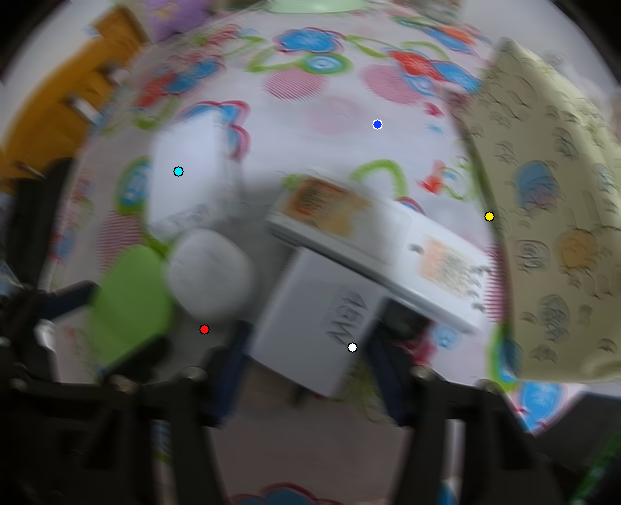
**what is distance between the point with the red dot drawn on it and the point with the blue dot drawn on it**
Approximately 18.3cm.

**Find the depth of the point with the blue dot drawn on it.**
Close to 14.9cm.

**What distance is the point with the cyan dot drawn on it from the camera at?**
Looks like 11.9cm.

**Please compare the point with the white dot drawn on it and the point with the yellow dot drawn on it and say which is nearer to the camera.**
Looks like the point with the white dot drawn on it.

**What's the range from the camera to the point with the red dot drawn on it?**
Depth: 12.9cm.

